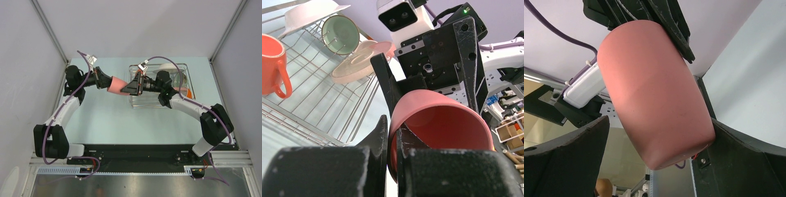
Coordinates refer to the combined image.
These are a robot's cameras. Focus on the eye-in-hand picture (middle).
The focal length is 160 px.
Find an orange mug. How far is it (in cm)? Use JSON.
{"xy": [272, 61], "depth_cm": 28.5}
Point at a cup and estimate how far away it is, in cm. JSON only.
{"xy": [442, 123], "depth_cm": 18.2}
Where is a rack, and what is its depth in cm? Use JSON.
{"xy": [323, 102], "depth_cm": 44.0}
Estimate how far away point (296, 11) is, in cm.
37.4
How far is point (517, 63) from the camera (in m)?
0.398
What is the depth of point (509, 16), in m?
0.665
